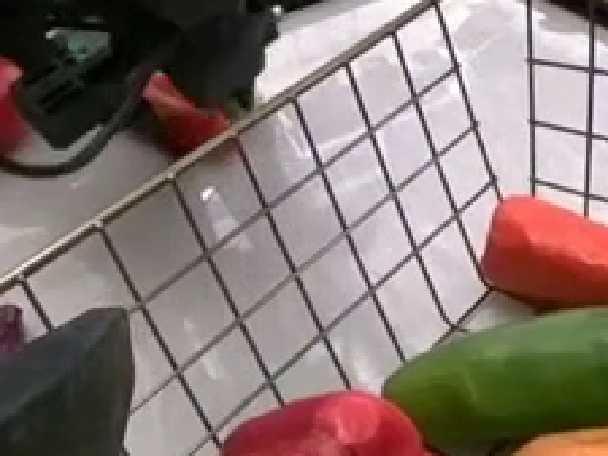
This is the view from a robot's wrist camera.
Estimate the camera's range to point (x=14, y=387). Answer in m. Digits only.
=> 0.083
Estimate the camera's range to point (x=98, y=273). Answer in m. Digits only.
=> 0.466
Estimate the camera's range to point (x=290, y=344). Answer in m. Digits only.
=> 0.389
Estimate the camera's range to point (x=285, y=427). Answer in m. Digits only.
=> 0.275
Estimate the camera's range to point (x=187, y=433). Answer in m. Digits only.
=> 0.359
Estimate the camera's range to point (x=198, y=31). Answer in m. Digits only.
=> 0.414
